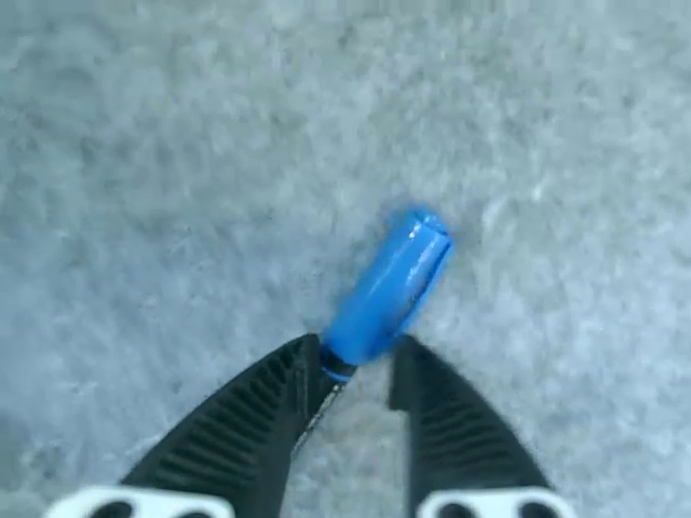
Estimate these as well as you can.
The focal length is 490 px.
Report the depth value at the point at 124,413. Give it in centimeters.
14.0
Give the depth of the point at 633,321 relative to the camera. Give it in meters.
0.122
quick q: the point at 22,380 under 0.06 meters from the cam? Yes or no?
no
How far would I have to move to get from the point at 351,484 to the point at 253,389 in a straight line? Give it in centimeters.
5.8
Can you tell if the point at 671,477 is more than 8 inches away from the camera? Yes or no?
no
